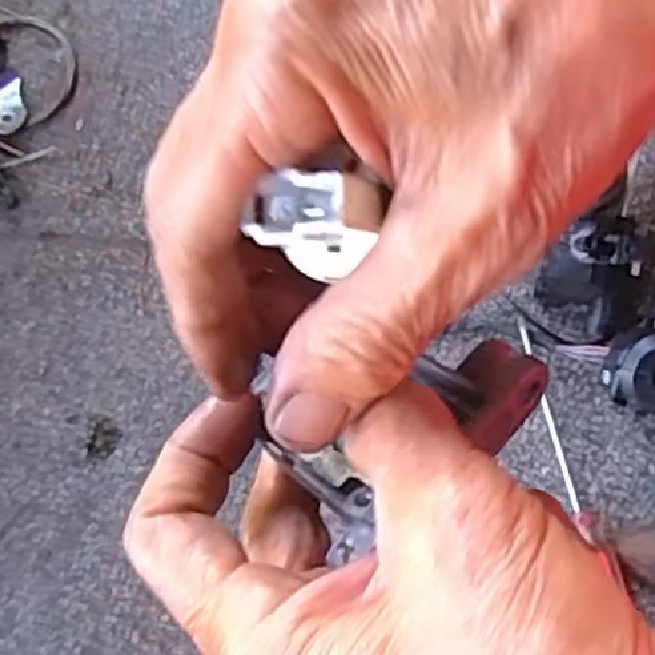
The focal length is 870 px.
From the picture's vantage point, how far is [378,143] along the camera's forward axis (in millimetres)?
159

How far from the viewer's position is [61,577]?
0.630 meters

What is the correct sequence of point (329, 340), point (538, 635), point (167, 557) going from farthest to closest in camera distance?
point (167, 557) → point (329, 340) → point (538, 635)

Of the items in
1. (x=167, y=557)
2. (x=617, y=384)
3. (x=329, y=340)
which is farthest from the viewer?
(x=617, y=384)

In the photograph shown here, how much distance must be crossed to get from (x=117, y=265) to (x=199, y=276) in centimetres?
53.2

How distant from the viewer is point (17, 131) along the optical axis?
0.714 metres

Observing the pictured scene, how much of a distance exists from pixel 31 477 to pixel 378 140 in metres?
0.557

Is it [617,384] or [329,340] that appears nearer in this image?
[329,340]

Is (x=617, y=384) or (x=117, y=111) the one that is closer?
(x=617, y=384)

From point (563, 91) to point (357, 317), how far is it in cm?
5.3

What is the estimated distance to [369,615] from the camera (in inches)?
6.29

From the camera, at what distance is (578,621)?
14.6 centimetres

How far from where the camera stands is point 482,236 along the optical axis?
0.501 feet

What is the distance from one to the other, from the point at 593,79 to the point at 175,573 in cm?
12.7

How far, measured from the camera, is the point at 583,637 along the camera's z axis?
14.4cm

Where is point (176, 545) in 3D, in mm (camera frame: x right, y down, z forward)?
(-33, 47, 187)

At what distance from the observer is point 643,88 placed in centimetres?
15.0

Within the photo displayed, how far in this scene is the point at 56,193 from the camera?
2.302ft

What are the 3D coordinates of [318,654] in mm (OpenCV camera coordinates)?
(-2, 61, 160)

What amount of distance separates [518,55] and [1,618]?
23.83 inches

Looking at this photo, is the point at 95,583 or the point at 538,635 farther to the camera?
the point at 95,583

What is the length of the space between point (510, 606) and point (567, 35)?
96 millimetres

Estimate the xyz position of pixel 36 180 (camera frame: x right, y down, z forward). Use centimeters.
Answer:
(-23.3, -11.7, 70.4)
